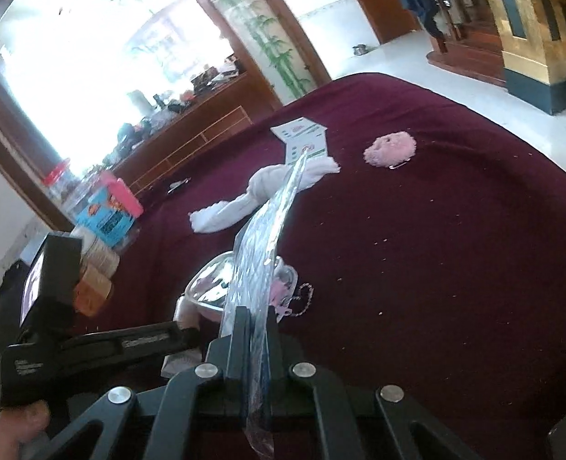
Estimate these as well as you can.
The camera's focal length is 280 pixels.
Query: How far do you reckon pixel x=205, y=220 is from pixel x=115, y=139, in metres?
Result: 1.294 m
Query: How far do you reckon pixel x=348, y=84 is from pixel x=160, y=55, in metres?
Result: 1.009 m
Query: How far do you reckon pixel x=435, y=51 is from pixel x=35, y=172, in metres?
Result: 3.621 m
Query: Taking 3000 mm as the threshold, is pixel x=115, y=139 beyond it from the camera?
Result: No.
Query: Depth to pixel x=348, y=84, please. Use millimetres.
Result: Around 537 mm.
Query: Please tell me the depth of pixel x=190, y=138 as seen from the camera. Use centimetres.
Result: Estimated at 113.1 cm.
